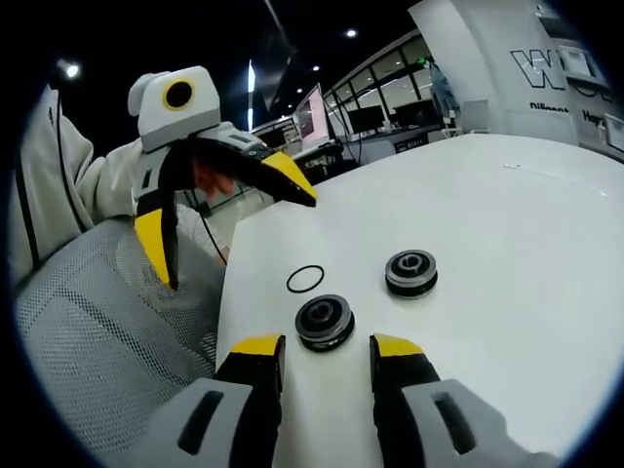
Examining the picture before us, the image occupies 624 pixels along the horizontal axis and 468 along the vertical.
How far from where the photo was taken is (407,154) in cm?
64.0

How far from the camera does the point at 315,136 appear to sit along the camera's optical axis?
78.4 cm

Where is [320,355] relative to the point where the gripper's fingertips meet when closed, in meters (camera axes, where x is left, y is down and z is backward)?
(0.005, 0.019, -0.003)

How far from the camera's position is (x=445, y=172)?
0.364m

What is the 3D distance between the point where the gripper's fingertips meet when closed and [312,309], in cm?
2.4

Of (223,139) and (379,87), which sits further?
(379,87)

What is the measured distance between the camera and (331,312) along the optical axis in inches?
5.32

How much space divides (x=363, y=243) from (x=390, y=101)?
14.444 ft

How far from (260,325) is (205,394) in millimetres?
131

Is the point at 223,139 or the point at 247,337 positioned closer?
the point at 223,139

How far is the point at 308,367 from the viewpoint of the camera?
4.77 inches

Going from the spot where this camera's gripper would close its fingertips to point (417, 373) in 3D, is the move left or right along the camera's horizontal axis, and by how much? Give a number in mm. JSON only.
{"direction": "right", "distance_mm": 30}

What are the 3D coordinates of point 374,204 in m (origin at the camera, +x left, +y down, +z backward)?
(-0.089, -0.059, -0.337)

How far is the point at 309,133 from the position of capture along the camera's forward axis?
2.724 feet

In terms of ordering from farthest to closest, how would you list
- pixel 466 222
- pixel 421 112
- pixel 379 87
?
pixel 379 87, pixel 421 112, pixel 466 222

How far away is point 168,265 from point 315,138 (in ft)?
2.684

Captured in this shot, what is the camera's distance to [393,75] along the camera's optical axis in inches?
113.04

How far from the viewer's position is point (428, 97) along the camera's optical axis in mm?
2547

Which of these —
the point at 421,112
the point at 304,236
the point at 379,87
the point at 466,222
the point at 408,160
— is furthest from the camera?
the point at 379,87

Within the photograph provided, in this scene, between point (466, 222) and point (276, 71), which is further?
point (276, 71)

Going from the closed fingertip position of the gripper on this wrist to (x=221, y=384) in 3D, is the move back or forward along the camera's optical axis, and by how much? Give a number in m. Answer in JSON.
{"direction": "back", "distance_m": 0.070}

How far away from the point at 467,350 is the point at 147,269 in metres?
0.322

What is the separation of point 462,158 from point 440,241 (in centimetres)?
39.3

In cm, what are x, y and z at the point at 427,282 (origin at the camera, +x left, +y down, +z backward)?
(-7.6, 3.1, -13.4)

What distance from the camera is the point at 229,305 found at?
220mm

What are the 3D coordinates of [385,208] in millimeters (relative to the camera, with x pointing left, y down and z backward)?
(-97, -48, -305)

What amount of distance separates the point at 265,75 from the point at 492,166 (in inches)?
36.50
